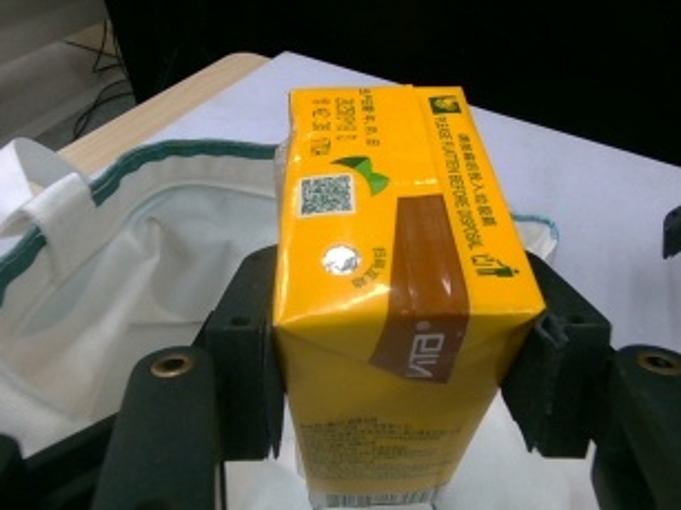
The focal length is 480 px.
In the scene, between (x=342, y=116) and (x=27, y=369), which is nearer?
(x=342, y=116)

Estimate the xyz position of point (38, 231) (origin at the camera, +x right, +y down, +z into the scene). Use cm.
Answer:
(-10.0, -0.8, 15.8)

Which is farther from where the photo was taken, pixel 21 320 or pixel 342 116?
pixel 21 320

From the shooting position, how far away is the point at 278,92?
473 millimetres

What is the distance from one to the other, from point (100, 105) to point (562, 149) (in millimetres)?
1670

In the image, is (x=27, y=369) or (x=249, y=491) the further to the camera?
(x=249, y=491)

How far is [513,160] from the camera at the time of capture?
1.356ft

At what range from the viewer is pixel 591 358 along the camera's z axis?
0.239 feet

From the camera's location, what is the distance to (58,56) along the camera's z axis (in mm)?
1837

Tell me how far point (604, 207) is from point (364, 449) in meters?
0.344

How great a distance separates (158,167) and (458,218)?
169 mm

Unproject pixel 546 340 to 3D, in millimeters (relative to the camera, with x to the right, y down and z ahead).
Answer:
(32, 13, 75)

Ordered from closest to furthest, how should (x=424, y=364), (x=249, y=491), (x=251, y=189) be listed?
(x=424, y=364), (x=249, y=491), (x=251, y=189)

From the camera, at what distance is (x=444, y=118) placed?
0.348 ft

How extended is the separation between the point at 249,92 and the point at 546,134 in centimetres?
28.7

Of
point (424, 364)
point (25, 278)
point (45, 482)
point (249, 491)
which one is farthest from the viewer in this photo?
point (249, 491)

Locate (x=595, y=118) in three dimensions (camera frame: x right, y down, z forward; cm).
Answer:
(40.7, -21.7, 75.9)

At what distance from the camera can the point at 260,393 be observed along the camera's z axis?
7.4 centimetres

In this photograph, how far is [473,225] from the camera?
0.085m

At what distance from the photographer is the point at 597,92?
0.734m

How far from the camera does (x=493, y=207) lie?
0.088 m

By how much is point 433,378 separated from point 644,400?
0.110ft

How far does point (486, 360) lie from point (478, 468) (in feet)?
0.470
